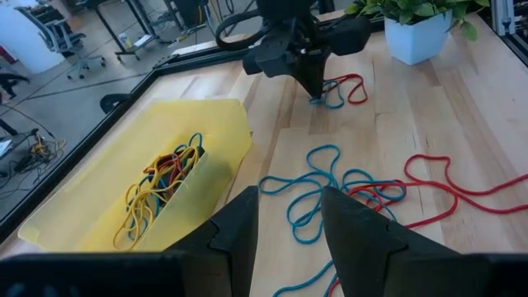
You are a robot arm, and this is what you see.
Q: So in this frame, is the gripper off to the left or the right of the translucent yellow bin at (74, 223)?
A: right
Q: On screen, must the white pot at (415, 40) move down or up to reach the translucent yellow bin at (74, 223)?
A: down
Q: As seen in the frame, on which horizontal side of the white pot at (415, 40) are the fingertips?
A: left
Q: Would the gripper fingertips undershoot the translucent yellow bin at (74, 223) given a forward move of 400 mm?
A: no
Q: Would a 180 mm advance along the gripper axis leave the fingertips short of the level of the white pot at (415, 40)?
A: yes
